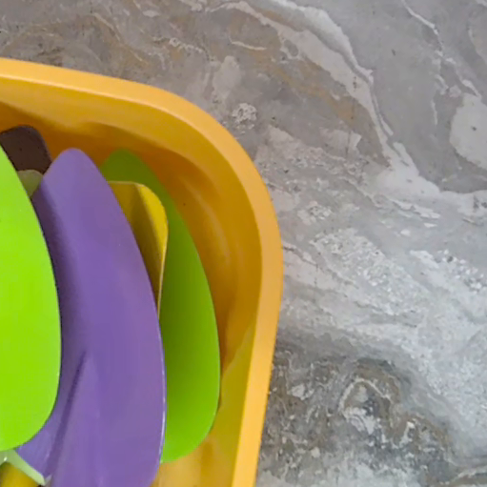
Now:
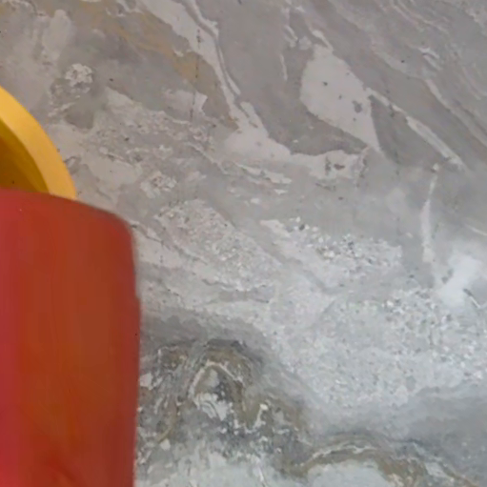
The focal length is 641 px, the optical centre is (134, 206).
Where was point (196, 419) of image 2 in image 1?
[345, 431]
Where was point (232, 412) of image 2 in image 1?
[379, 427]
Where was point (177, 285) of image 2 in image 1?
[330, 305]
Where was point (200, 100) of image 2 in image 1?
[355, 139]
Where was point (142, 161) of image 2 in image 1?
[300, 192]
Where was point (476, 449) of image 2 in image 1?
out of view
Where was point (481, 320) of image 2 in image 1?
out of view
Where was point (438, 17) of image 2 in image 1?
out of view
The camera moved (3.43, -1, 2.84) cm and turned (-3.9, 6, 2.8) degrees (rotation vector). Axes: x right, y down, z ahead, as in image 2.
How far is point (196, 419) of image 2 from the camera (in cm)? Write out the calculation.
Match in image 1: (345, 431)
Lens distortion: small, but non-square pixels can throw off triangulation
Depth by eye: about 21.5 cm
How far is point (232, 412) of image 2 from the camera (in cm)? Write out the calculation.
Match in image 1: (379, 427)
Lens distortion: small, but non-square pixels can throw off triangulation
Depth by eye: about 21.5 cm
